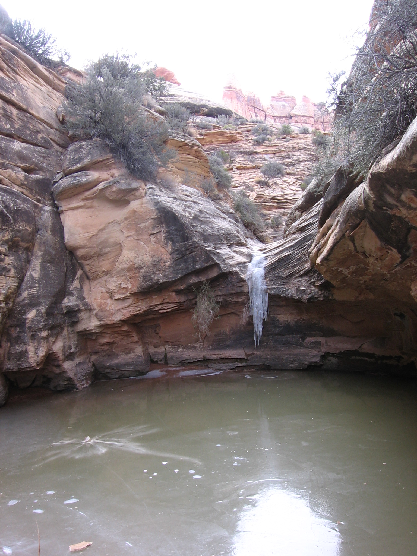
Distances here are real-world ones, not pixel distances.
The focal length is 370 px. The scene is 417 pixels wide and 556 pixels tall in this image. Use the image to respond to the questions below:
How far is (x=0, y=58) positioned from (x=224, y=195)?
681cm

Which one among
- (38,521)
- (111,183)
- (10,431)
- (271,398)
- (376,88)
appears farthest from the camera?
(111,183)

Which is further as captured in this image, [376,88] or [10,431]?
[10,431]

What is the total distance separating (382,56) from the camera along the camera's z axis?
4.07 metres

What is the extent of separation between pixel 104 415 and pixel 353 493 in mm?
4203

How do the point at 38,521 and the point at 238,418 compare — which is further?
the point at 238,418

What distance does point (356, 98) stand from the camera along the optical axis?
4824 millimetres

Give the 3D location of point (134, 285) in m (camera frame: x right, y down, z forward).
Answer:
(-1.64, 0.17, 8.20)

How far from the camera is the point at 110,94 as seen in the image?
9.15 m

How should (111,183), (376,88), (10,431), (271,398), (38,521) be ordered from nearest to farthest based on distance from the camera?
(38,521) → (376,88) → (10,431) → (271,398) → (111,183)

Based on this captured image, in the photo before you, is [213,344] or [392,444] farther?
[213,344]

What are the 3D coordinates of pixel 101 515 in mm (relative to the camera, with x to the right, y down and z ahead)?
(-1016, 2258, 3527)

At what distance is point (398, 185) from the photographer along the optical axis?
378cm

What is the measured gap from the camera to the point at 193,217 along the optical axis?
28.0 ft

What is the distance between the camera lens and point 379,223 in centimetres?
470

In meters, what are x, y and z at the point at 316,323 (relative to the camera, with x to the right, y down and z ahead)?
(2.44, 1.04, 8.41)

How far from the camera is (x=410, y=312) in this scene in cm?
702

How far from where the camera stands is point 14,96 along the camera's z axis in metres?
7.76

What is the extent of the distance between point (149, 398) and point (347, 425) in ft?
12.1

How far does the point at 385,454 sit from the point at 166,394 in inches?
168

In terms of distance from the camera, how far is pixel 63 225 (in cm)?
804

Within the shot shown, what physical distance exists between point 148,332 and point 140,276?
1605 millimetres

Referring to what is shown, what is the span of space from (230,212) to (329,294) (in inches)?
186
